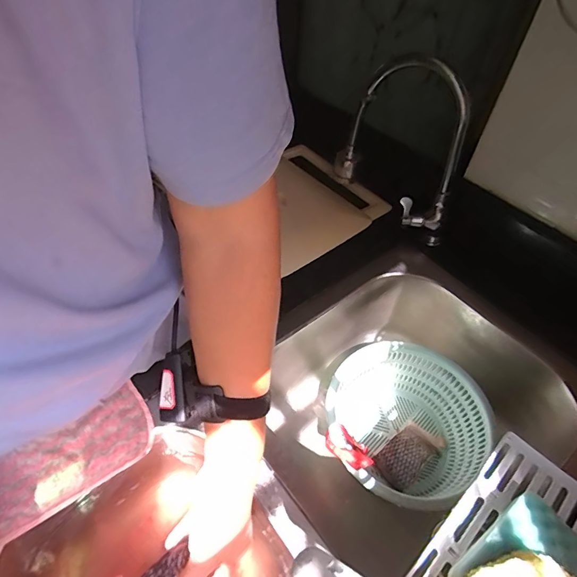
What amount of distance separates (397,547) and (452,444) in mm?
194

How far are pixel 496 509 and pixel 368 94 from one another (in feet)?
1.841

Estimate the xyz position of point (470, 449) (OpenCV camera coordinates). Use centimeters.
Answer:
(28.9, 25.6, 64.0)

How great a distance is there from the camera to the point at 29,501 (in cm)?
43.3

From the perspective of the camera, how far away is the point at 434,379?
71.1 centimetres

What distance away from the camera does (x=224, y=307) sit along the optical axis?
1.121 feet

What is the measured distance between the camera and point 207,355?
357 mm

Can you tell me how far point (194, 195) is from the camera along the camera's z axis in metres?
0.275

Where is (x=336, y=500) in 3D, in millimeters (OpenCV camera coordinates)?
(75, 334, 634)

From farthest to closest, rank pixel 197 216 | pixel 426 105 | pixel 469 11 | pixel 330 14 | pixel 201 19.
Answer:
pixel 330 14
pixel 426 105
pixel 469 11
pixel 197 216
pixel 201 19

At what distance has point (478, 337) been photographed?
0.664 meters

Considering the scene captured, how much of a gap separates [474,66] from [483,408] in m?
0.532

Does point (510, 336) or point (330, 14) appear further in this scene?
point (330, 14)

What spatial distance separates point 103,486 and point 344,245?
62.7cm

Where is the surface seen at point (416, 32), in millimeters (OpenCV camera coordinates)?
(228, -455, 714)

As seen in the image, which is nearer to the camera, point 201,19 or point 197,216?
point 201,19

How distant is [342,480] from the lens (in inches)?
25.57

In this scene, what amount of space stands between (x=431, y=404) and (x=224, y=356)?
0.518 m

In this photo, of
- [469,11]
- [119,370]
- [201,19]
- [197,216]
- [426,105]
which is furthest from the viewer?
[426,105]

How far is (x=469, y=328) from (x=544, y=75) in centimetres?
38.1

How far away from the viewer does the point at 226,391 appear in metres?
0.357

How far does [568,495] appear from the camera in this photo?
40.3 cm

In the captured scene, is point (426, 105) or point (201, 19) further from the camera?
point (426, 105)
